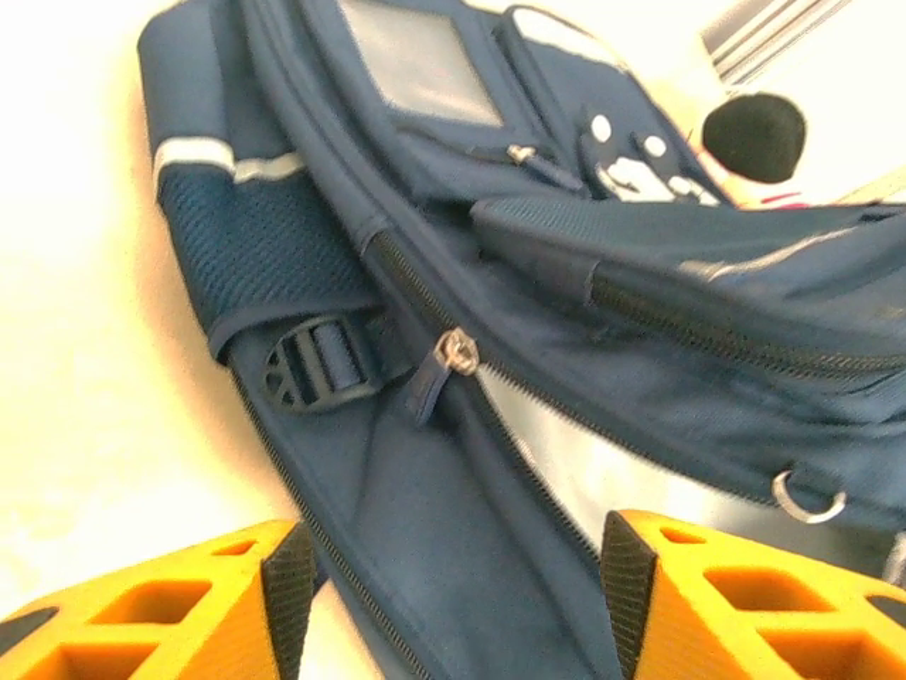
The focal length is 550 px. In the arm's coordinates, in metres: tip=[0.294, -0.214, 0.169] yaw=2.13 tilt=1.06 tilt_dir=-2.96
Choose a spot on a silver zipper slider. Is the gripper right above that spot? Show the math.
Silver zipper slider: pixel (455, 354)
Where the gripper would land: (228, 584)
Gap right in the image: about 0.041 m
Gap up in the image: about 0.070 m
Image right, in the arm's axes = (cos(yaw), sin(yaw)) = (cos(2.13), sin(2.13)) = (-0.531, 0.848)
Image up, in the arm's axes = (-sin(yaw), cos(yaw)) = (-0.848, -0.531)
Move = gap right * image right + gap up * image up = 0.041 * (-0.531, 0.848) + 0.070 * (-0.848, -0.531) = (-0.081, -0.002) m
Target = tip + move = (0.294, -0.214) + (-0.081, -0.002) = (0.213, -0.216) m
Distance to move = sqrt((-0.081)^2 + (-0.002)^2) = 0.081 m
Lined up (within 0.02 m)? 0.081 >= 0.02, so no
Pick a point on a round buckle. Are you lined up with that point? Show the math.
Round buckle: pixel (782, 480)
Where the gripper would land: (228, 584)
Gap right in the image: about 0.083 m
Gap up in the image: about 0.018 m
Image right, in the arm's axes = (cos(yaw), sin(yaw)) = (cos(2.13), sin(2.13)) = (-0.531, 0.848)
Image up, in the arm's axes = (-sin(yaw), cos(yaw)) = (-0.848, -0.531)
Move = gap right * image right + gap up * image up = 0.083 * (-0.531, 0.848) + 0.018 * (-0.848, -0.531) = (-0.059, 0.061) m
Target = tip + move = (0.294, -0.214) + (-0.059, 0.061) = (0.235, -0.153) m
Distance to move = sqrt((-0.059)^2 + 0.061^2) = 0.085 m
Lined up (within 0.02 m)? 0.085 >= 0.02, so no
